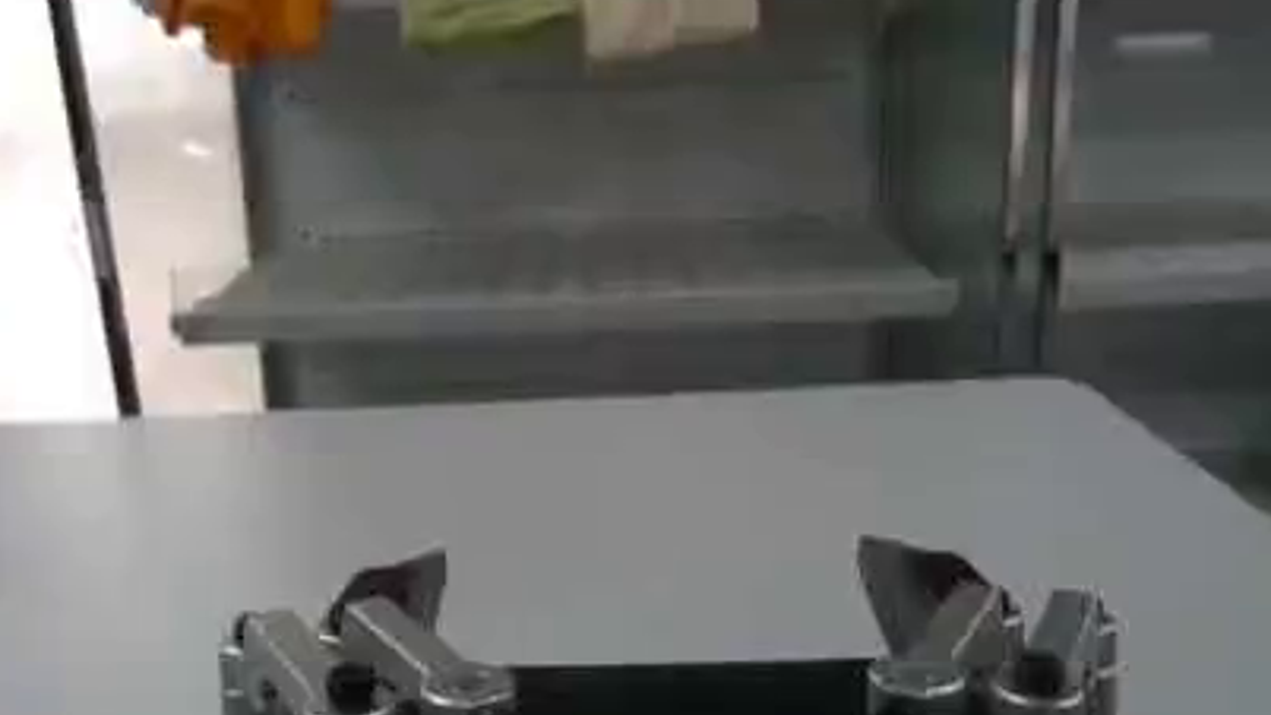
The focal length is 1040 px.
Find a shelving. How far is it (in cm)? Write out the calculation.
Location: (627, 276)
Opposite edges: (199, 297), (916, 265)
Span in the image = √((916 − 199)² + (297 − 265)²) = 718 px
Physical span ≈ 87.7 cm
Depth = focal length × physical span ÷ span in the image = 1040 × 87.7 ÷ 718 = 127.0 cm
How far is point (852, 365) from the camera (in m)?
1.56
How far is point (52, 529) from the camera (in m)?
0.48
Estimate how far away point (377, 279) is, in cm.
127.6
